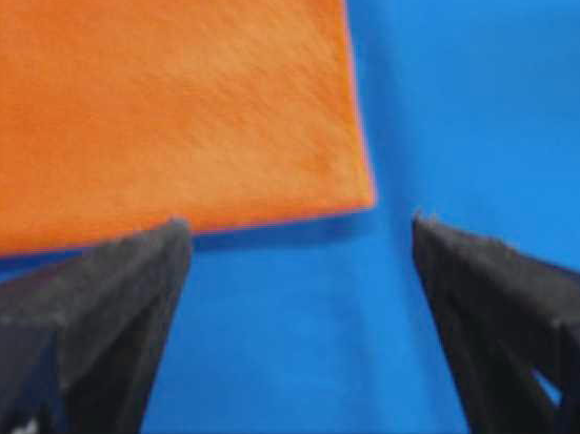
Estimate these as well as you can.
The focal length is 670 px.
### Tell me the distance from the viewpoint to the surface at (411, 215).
275 millimeters

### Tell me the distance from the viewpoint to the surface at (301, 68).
278 millimeters

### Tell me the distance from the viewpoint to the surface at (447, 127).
281 millimeters

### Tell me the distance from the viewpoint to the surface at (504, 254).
119 millimeters

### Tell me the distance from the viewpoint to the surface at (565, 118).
282 millimeters

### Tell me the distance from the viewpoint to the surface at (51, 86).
280 millimeters

